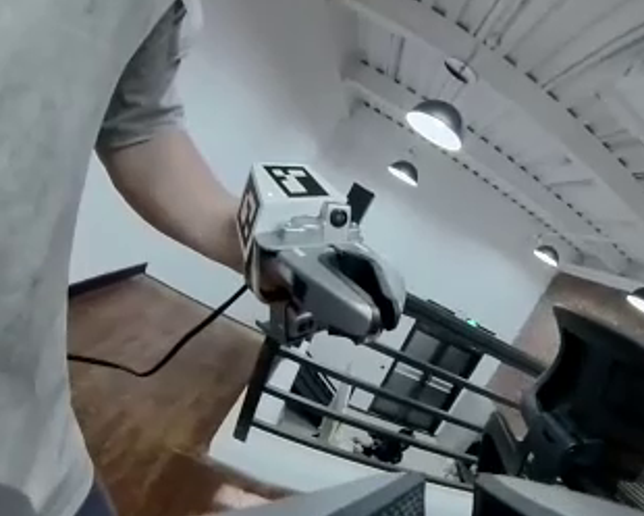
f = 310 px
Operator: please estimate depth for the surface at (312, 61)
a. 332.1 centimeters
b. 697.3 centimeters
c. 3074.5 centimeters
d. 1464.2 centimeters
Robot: a.
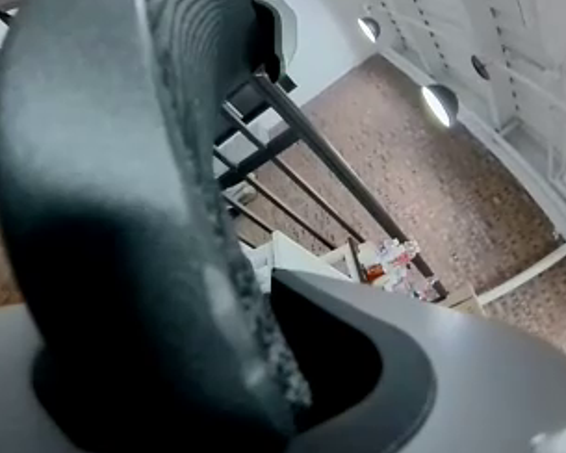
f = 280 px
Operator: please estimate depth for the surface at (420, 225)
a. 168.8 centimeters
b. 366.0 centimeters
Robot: b.
